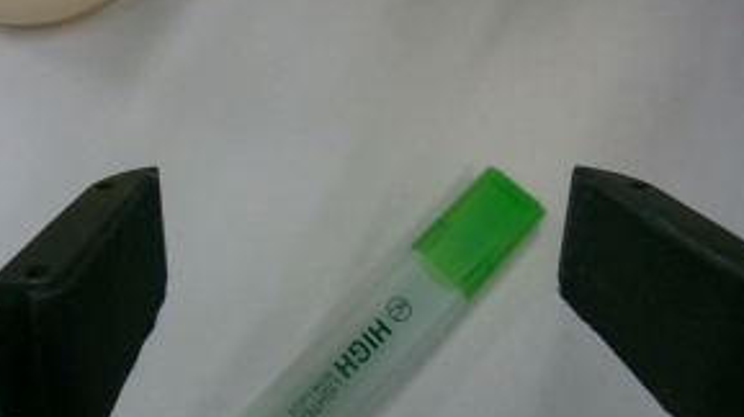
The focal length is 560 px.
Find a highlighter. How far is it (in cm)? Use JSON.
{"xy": [379, 346], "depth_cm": 16.7}
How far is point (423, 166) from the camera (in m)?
0.198
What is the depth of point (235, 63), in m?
0.220
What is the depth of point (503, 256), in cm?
17.4
